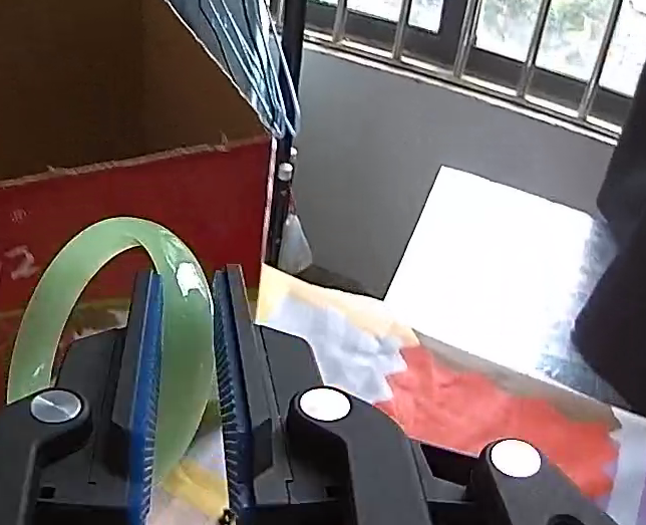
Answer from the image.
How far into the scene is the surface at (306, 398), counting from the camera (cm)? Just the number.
8.6

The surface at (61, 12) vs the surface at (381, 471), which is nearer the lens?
surface at (381, 471)

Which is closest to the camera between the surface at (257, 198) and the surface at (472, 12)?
surface at (257, 198)

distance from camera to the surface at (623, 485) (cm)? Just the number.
38.1

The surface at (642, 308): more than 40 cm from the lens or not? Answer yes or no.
Yes.

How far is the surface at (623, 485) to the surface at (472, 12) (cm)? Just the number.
90.0

